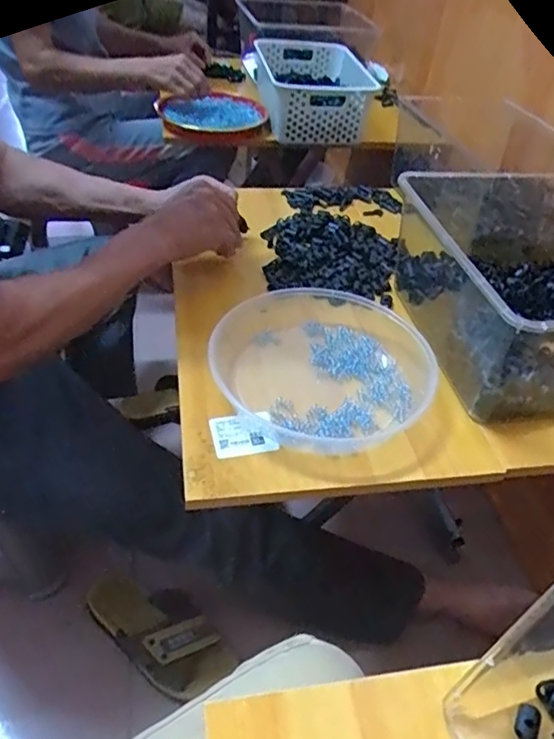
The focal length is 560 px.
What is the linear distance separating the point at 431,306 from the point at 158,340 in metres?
0.706

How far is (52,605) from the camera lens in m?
0.886

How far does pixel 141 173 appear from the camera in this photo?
1.517 metres

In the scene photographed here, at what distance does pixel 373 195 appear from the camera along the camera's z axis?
38.08 inches

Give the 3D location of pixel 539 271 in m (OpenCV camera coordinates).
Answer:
(0.352, -0.132, 0.753)

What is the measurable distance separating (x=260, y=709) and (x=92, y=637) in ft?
2.141

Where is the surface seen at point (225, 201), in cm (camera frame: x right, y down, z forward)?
(-6.5, -21.2, 70.7)

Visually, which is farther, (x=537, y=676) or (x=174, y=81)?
(x=174, y=81)

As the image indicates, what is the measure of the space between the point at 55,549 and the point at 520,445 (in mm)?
674

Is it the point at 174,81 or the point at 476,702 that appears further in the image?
the point at 174,81

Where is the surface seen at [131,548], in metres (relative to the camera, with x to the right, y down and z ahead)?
(-0.231, 0.284, 0.891)

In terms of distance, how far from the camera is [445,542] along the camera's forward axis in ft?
3.257

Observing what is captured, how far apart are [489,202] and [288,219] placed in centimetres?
29.5

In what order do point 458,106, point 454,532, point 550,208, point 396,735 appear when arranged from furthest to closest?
point 458,106 > point 454,532 > point 550,208 > point 396,735

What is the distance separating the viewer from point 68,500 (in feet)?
2.642

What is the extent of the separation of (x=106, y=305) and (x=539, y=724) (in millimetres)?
547

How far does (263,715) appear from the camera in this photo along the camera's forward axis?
360 mm

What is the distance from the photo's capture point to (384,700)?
375 mm

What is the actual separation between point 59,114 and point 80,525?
35.28 inches

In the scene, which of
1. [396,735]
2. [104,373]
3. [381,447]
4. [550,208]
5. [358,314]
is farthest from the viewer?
[104,373]

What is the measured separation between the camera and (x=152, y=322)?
121.2 cm

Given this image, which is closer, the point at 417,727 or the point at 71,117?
the point at 417,727

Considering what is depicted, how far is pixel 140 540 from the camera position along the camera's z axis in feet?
2.925
